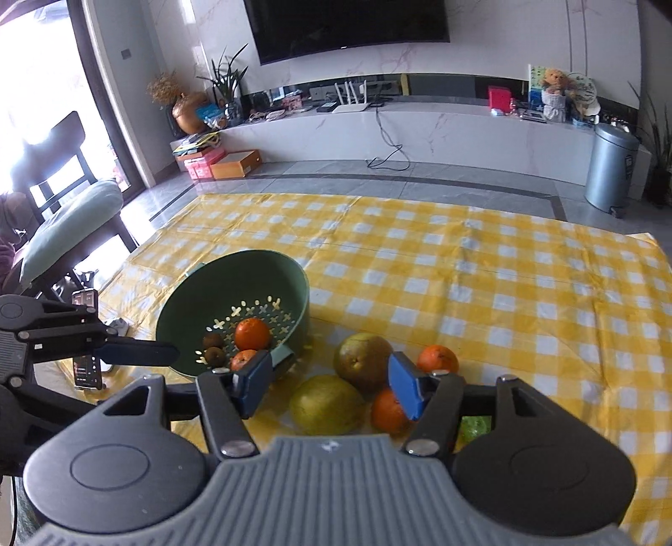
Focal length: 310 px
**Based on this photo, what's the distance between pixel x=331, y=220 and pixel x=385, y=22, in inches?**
58.0 inches

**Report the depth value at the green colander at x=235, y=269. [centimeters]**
42.6 centimeters

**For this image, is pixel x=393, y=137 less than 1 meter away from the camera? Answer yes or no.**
no

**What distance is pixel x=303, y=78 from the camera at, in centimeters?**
176.5 centimeters

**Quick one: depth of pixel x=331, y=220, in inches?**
23.0 inches

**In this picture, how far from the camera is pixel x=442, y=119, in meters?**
1.410 meters

